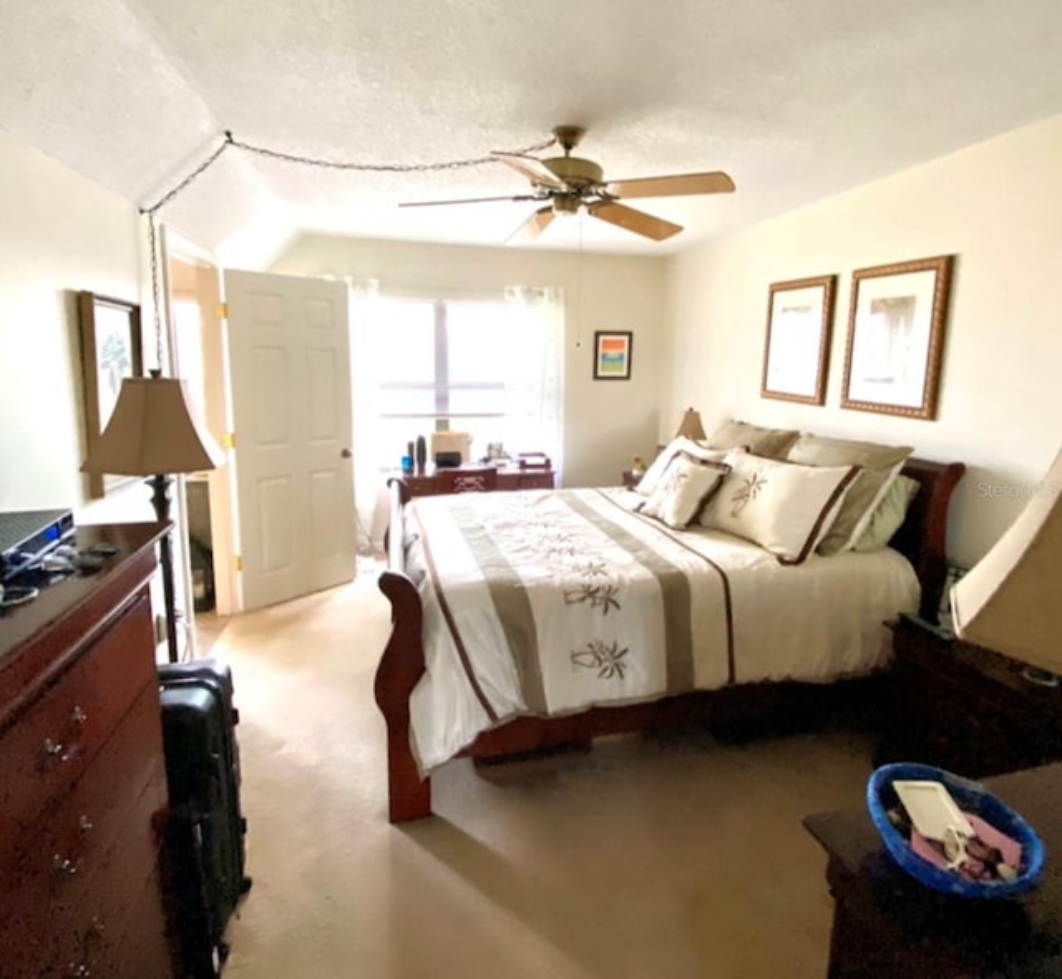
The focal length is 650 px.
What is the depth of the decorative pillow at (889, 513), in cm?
274.2
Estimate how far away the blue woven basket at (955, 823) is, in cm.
97.1
